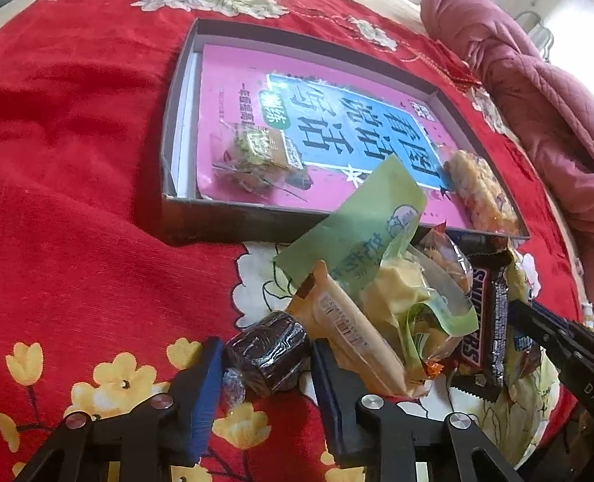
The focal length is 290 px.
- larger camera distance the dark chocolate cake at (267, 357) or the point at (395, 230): The point at (395, 230).
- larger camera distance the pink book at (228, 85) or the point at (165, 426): The pink book at (228, 85).
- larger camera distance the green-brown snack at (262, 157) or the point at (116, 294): The green-brown snack at (262, 157).
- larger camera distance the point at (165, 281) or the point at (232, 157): The point at (232, 157).
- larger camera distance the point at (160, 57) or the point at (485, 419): The point at (160, 57).
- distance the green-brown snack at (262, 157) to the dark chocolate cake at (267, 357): 9.0 cm.
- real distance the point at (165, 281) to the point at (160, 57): 19.6 cm.
